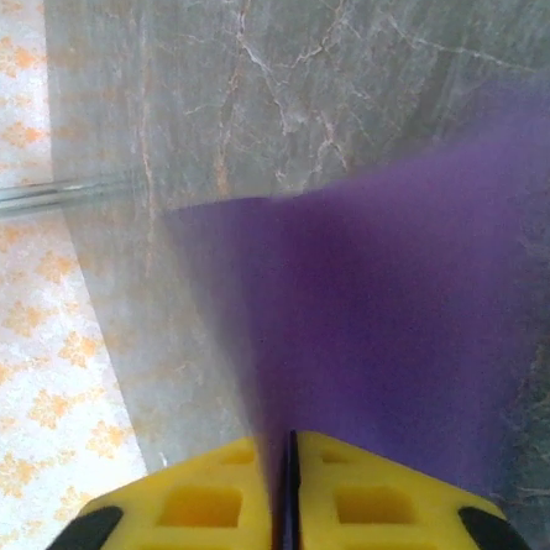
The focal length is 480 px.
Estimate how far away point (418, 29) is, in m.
0.110
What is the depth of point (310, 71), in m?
0.146
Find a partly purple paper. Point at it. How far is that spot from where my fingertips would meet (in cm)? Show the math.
Where the fingertips would meet: pixel (289, 455), depth ≈ 9.3 cm
Partly purple paper: pixel (375, 299), depth ≈ 13.6 cm
Ahead = object depth - fingertip depth = 13.6 - 9.3 = 4.3 cm
Right of the fingertips ≈ 2.4 cm
Down from the fingertips ≈ -2.8 cm
Total distance = sqrt(ahead^2 + right^2 + down^2) = sqrt(4.3^2 + 2.4^2 + (-2.8)^2) = 5.7 cm
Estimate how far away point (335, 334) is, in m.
0.147
